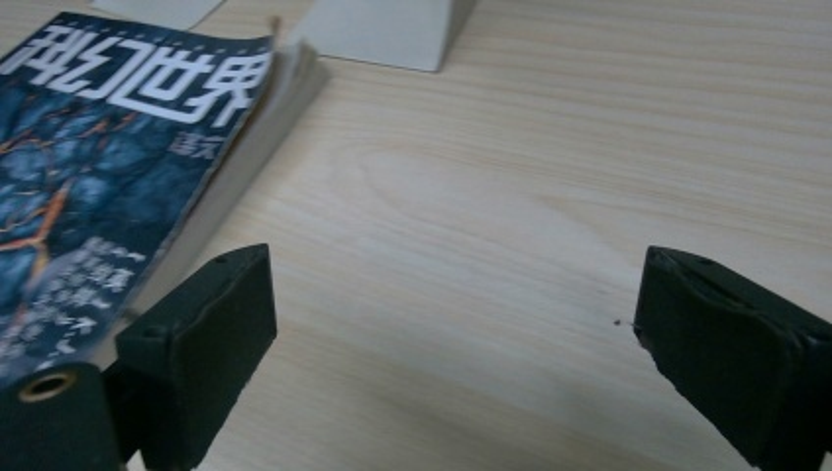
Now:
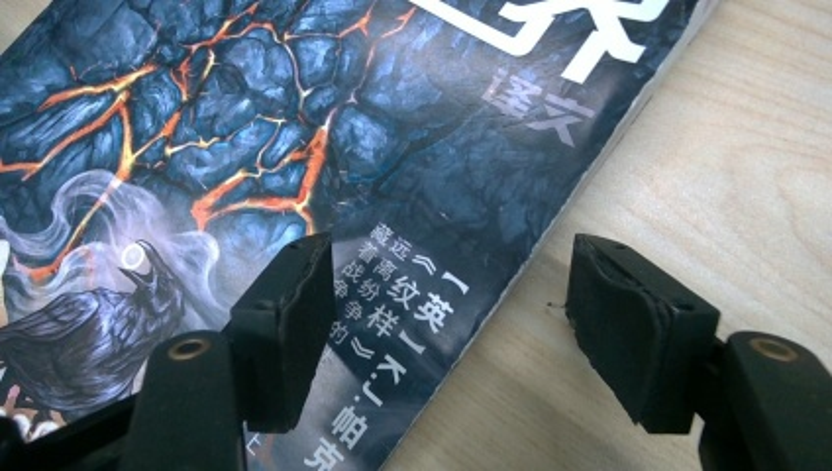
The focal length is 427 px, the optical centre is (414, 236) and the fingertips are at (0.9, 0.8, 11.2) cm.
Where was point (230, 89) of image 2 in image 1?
out of view
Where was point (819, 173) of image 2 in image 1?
[383, 151]
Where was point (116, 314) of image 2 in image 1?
out of view
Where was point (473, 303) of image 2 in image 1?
[144, 265]
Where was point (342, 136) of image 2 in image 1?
[74, 192]
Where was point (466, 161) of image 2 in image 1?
[155, 186]
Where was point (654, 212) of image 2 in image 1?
[287, 194]
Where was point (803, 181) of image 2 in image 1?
[373, 157]
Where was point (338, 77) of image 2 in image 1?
[78, 159]
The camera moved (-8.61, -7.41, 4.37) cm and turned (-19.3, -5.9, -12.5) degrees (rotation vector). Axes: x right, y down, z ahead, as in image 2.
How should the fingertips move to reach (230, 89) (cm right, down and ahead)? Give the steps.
In image 1: out of view, so can't triangulate
Depth: about 12.9 cm
Right of the camera = (x - centre x) * depth / focal length = (230 - 414) * 12.9 / 427 = -5.6 cm
Down from the camera = (y - centre y) * depth / focal length = (89 - 236) * 12.9 / 427 = -4.4 cm
Offset = (right, down, depth) - fingertips = (-5.6, -4.4, 12.9) - (0.9, 0.8, 11.2) = (-6.5, -5.2, 1.7) cm
If I closed now, would that point be between the fingertips? no
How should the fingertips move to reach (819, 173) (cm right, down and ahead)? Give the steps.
In image 1: (383, 151)
Lens distortion: small
Without the rotation = (383, 151) rotated by (19.3, 5.9, 12.5) degrees = (465, -16)
Disparity in x = 465 - 819 = -354 px
Pixels from centre = 465 - 414 = 51 px
Depth = (focal length * move right - pixels from centre * move ahead) / disparity = (427 * (-8.61) - 51 * 4.37) / (-354) = (-3676.47 - 222.87) / (-354) = -3899.34 / (-354) = 11.0 cm
Right of the camera = (x - centre x) * depth / focal length = (819 - 414) * 11.0 / 427 = 10.4 cm
Down from the camera = (y - centre y) * depth / focal length = (173 - 236) * 11.0 / 427 = -1.6 cm
Offset = (right, down, depth) - fingertips = (10.4, -1.6, 11.0) - (0.9, 0.8, 11.2) = (9.5, -2.4, -0.2) cm
If I closed now, would that point be between the fingertips? no
